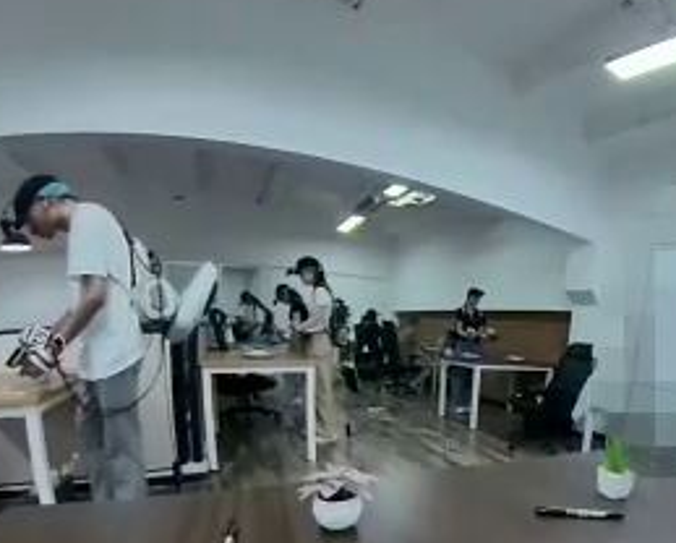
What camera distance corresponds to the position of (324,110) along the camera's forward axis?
2.86m

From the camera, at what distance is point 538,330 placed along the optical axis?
380.6cm

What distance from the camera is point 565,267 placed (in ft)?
11.96

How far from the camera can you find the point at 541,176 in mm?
3256

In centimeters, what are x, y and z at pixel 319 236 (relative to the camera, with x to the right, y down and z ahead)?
(-24.4, -46.8, 580.4)

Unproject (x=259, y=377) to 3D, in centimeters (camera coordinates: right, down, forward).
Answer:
(-78.1, 96.1, 395.2)

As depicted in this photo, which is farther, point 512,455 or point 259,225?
point 259,225

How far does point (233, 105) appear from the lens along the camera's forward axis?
273.0cm

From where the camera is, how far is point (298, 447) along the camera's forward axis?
302.7cm

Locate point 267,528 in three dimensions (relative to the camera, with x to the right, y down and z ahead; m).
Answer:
(-0.113, 0.307, 0.456)

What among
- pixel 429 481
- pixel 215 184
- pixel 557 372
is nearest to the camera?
pixel 429 481

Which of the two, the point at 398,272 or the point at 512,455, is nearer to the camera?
the point at 512,455

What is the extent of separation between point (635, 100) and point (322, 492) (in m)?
3.85

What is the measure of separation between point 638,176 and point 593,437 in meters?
2.48

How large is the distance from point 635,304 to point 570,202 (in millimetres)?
1127

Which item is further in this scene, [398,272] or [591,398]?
[398,272]

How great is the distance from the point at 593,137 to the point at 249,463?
399.3cm

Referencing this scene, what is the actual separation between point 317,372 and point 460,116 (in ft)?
7.30

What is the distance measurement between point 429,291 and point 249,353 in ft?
9.71

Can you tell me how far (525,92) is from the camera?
325.5 cm

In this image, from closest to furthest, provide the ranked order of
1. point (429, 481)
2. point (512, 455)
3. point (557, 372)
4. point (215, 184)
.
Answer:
point (429, 481)
point (512, 455)
point (557, 372)
point (215, 184)

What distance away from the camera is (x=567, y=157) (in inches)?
132.71

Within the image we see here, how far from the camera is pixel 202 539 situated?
1.427 feet
